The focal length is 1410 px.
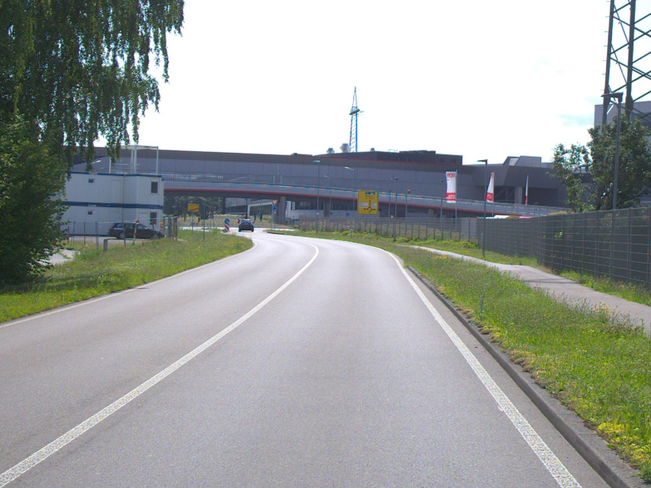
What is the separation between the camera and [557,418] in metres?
10.8

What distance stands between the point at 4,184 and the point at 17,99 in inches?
450

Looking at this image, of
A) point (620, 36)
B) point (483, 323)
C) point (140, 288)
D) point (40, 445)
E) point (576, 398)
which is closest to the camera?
point (40, 445)

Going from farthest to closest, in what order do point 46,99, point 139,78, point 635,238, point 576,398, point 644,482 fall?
point 139,78 → point 46,99 → point 635,238 → point 576,398 → point 644,482

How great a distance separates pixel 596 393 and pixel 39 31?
907 inches

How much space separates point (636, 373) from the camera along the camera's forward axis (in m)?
13.1

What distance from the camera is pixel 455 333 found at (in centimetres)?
1937

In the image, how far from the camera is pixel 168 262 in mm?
43067

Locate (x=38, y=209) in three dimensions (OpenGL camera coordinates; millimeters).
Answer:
(-6229, 743, -30708)

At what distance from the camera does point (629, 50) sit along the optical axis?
61256mm

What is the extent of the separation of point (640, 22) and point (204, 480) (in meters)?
55.7

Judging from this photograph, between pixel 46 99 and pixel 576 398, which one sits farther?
pixel 46 99

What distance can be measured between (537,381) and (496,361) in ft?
8.78

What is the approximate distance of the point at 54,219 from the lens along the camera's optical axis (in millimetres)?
31054

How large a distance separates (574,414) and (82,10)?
89.5 ft

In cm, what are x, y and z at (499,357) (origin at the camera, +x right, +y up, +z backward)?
(196, -127, -1585)

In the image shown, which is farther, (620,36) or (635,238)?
(620,36)

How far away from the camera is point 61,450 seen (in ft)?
30.7

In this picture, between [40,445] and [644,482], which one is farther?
[40,445]

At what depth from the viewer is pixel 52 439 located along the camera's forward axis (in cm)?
978

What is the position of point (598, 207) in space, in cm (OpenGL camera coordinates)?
(879, 116, -4528)

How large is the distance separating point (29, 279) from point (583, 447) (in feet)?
76.8

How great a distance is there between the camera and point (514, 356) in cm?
1501
